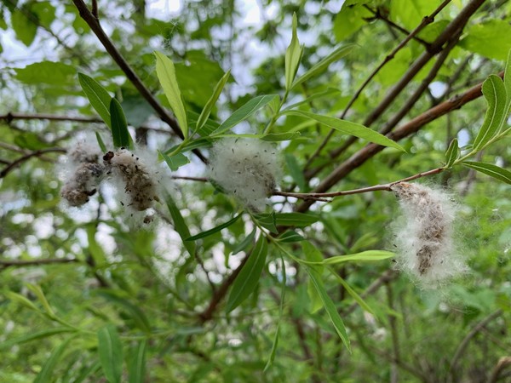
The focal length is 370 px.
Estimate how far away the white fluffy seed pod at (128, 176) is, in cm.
16.0
